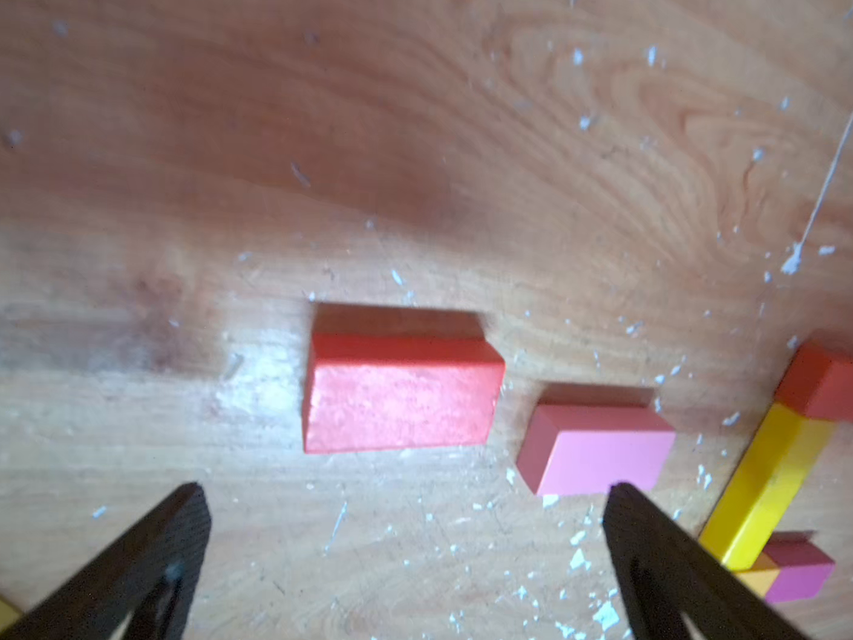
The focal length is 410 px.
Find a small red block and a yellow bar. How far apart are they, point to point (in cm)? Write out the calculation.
Small red block: pixel (830, 386), depth ~ 19.0 cm
Yellow bar: pixel (790, 440), depth ~ 19.6 cm
Difference in the image plane ~ 2.9 cm
Depth difference = 19.6 - 19.0 = 0.6 cm
Straight-line distance = sqrt(difference in the image plane**2 + depth difference**2) = sqrt(2.9**2 + 0.6**2) = 3.0 cm
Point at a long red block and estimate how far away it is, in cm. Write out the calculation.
Pixel: (395, 392)
Edge pixels: (306, 393), (497, 400)
Apparent size = sqrt((497 - 306)**2 + (400 - 393)**2) = 191 px
Real size ~ 6.0 cm
Distance = focal length * real size / apparent size = 410 * 6.0 / 191 = 12.9 cm
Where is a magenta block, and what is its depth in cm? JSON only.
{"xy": [588, 447], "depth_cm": 15.1}
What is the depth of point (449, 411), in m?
0.127
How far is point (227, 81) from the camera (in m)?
0.096
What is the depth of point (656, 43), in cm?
12.6
